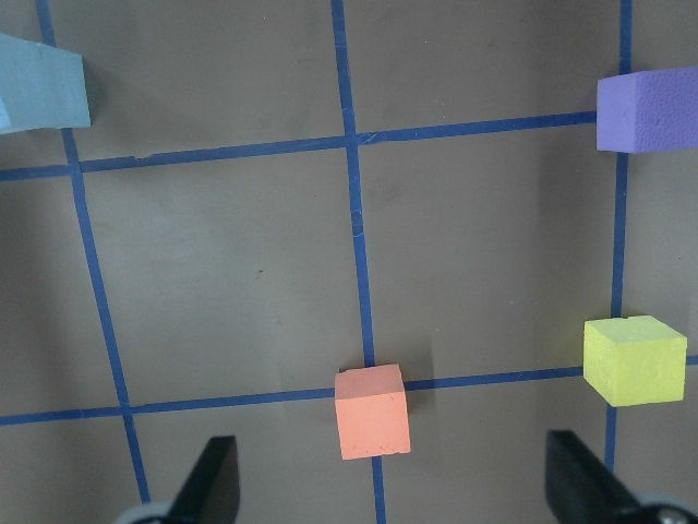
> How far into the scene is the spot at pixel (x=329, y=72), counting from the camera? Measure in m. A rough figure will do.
The depth is 0.43 meters.
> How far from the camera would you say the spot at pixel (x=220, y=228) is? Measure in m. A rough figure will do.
0.46 meters or so.
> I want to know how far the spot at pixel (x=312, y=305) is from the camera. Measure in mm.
Somewhere near 478 millimeters.
